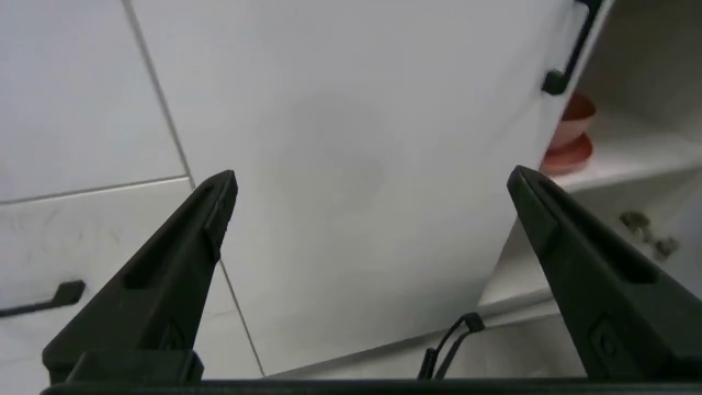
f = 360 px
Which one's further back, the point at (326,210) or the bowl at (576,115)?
the bowl at (576,115)
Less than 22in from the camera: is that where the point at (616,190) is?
no
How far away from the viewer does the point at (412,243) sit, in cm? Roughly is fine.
around 45cm
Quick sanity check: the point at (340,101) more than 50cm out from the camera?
no
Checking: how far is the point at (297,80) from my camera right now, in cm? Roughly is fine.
around 27cm
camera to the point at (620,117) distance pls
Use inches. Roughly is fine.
around 24in
